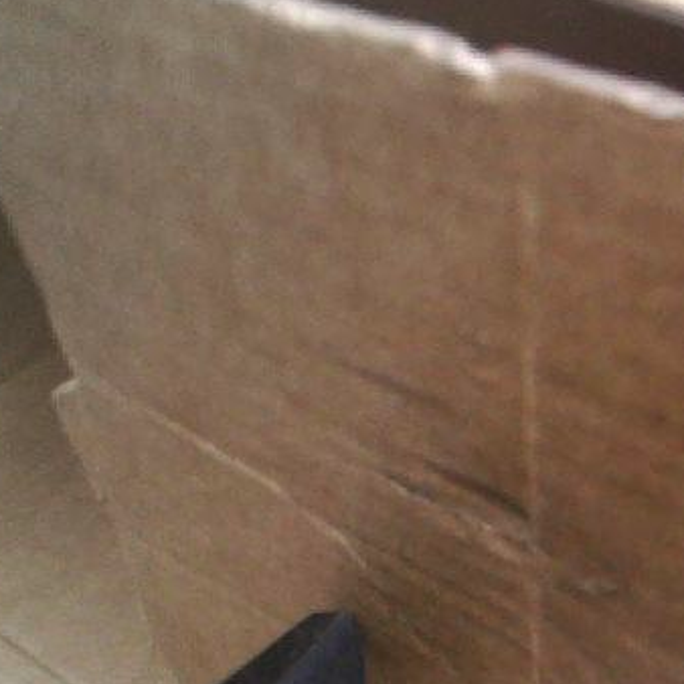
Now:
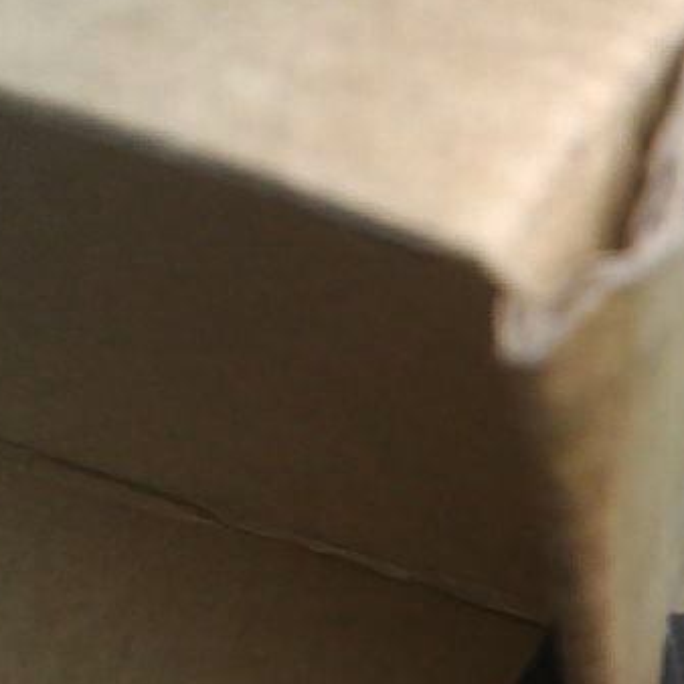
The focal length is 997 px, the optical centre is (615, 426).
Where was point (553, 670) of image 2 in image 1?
on the gripper
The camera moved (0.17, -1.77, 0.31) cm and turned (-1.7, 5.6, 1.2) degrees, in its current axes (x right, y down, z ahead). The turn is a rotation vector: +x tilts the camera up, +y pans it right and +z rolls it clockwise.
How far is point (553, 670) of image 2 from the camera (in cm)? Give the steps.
In image 1: it moves with the camera, so can't triangulate
Depth ≈ 10.2 cm
